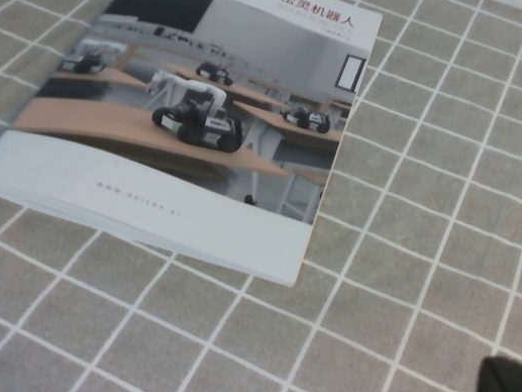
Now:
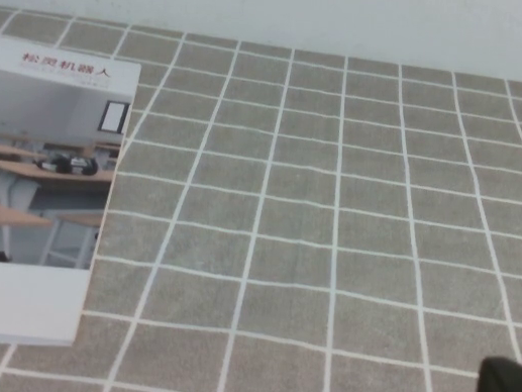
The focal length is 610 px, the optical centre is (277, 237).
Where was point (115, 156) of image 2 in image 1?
[346, 115]
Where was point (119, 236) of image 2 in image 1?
[338, 197]
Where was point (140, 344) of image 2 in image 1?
[343, 299]
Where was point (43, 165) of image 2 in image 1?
[288, 117]
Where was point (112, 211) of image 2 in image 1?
[336, 172]
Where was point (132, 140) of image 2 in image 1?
[362, 100]
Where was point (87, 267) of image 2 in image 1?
[311, 222]
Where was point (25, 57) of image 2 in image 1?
out of view
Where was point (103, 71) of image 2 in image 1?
[348, 19]
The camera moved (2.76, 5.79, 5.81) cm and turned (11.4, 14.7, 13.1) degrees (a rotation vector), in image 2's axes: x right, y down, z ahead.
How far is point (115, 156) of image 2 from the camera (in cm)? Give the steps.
In image 1: (346, 115)
Lens distortion: small
With the camera's turn undone = (346, 115) rotated by (-11.4, -14.7, -13.1) degrees = (174, 243)
Disparity in y = 243 − 156 = 87 px
Pixels from centre = 243 − 237 = 6 px
Depth = (focal length × move down − pixels from centre × move ahead) / disparity = (610 × 5.79 − 6 × 5.81) / 87 = (3531.9 − 34.86) / 87 = 3497.04 / 87 = 40.2 cm
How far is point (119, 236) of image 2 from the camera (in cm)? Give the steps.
In image 1: (338, 197)
Lens distortion: small
With the camera's turn undone = (338, 197) rotated by (-11.4, -14.7, -13.1) degrees = (185, 324)
Disparity in y = 324 − 236 = 88 px
Pixels from centre = 324 − 237 = 87 px
Depth = (focal length × move down − pixels from centre × move ahead) / disparity = (610 × 5.79 − 87 × 5.81) / 88 = (3531.9 − 505.47) / 88 = 3026.43 / 88 = 34.4 cm
